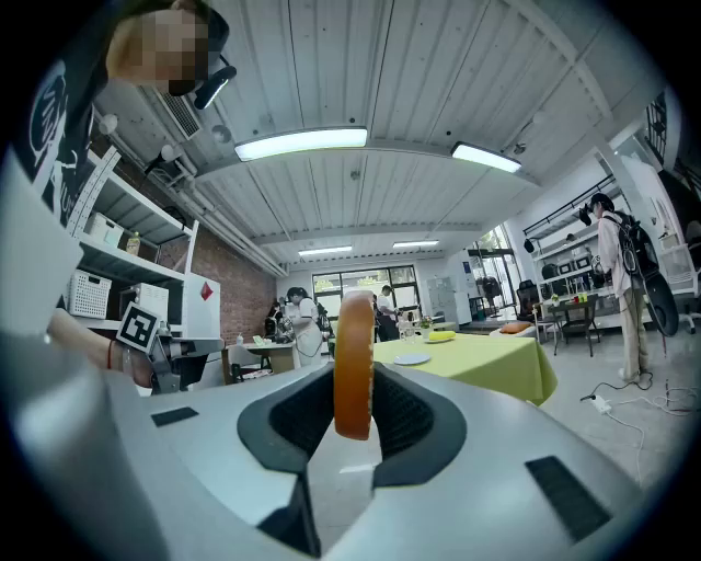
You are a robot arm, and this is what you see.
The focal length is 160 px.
Along the viewing axis, pixel <310, 258> lies beyond pixel <487, 178> by two hundred sixty-four centimetres.
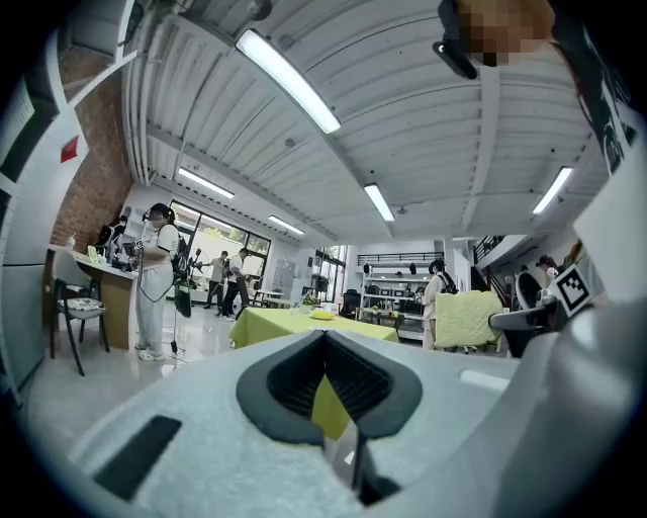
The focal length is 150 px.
Along the viewing axis, pixel <239, 217> lies beyond pixel <400, 266> by sixty-eight centimetres.
